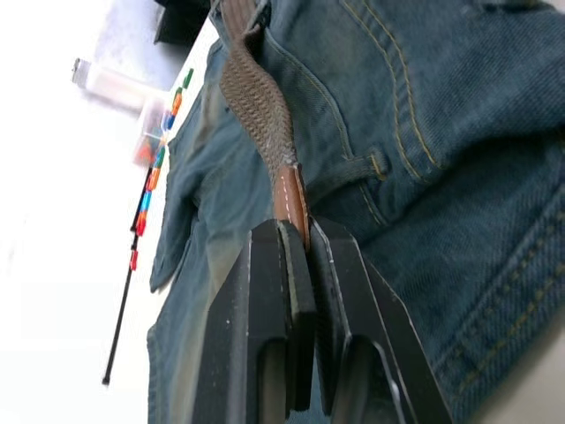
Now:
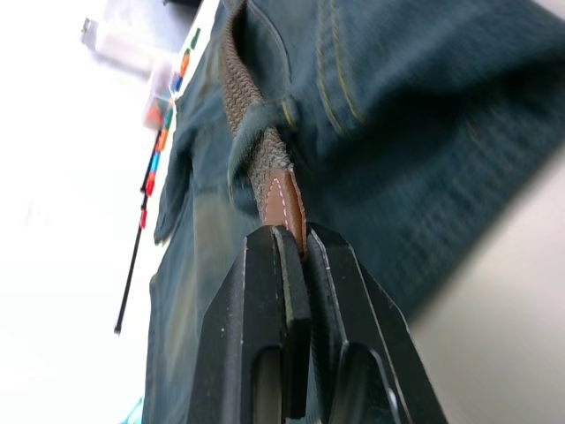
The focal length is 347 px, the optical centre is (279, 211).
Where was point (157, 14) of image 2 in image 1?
[148, 53]
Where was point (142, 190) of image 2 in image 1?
[132, 229]
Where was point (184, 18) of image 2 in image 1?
[177, 57]
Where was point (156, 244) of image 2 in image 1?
[152, 292]
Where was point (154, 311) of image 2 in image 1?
[153, 369]
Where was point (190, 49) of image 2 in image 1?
[182, 88]
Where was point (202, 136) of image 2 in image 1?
[210, 180]
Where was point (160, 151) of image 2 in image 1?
[151, 190]
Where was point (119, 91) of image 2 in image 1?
[109, 129]
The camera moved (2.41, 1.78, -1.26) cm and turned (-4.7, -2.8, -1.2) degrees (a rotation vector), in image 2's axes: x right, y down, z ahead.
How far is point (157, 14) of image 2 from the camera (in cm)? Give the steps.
Match in image 1: (148, 53)
Lens distortion: small
With the camera's turn undone = (148, 53) rotated by (4.7, 2.8, 1.2) degrees = (166, 18)
Shift in x = 166 - 157 = 9 px, too small to triangulate
Estimated depth ≈ 85.2 cm
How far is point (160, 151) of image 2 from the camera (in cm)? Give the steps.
Match in image 1: (151, 190)
Lens distortion: small
With the camera's turn undone = (151, 190) rotated by (4.7, 2.8, 1.2) degrees = (170, 159)
Shift in x = 170 - 160 = 10 px
Pixels from centre = 170 - 279 = -109 px
Depth = (focal length * move right - pixels from centre * move ahead) / shift = (347 * 2.41 - (-109) * (-1.26)) / 10 = (836.27 - 137.34) / 10 = 698.93 / 10 = 69.9 cm
